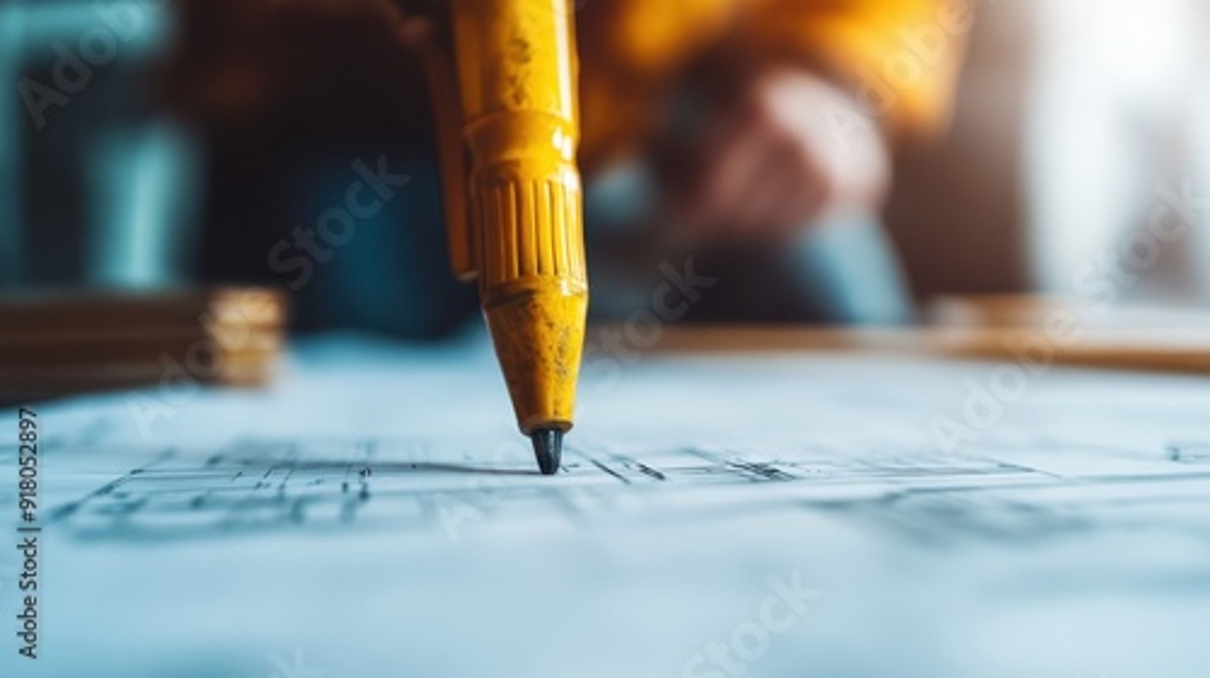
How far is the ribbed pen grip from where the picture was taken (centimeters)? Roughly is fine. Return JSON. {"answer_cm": 20}
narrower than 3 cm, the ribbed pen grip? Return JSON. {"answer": true}
